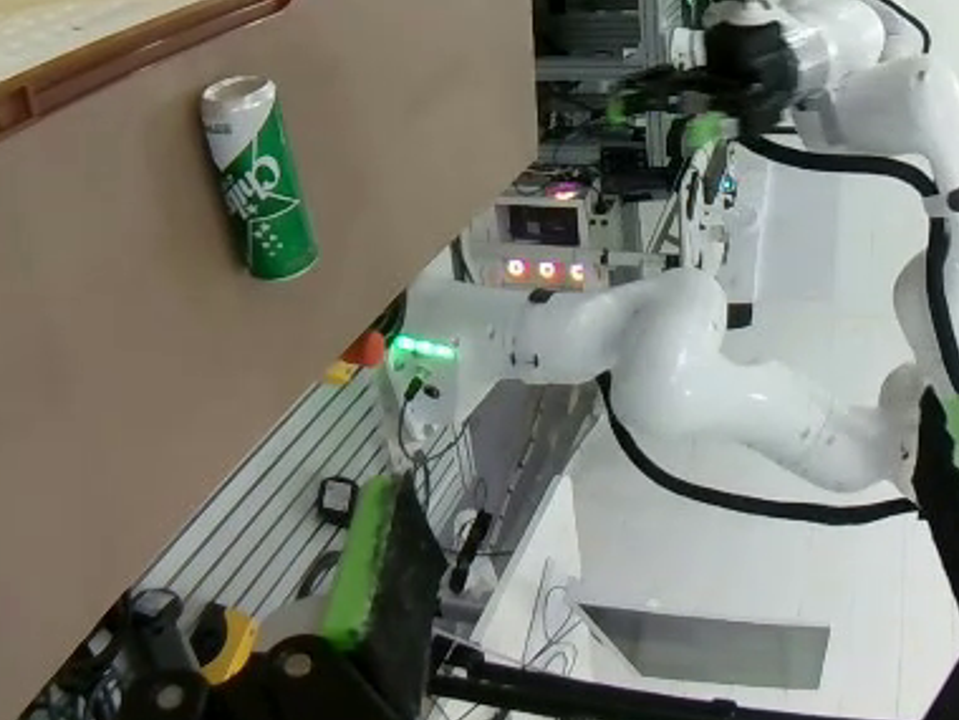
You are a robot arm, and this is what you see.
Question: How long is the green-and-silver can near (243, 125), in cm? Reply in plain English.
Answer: Somewhere around 13.8 cm.

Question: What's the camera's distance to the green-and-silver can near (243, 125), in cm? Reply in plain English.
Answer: 53.8 cm, roughly.

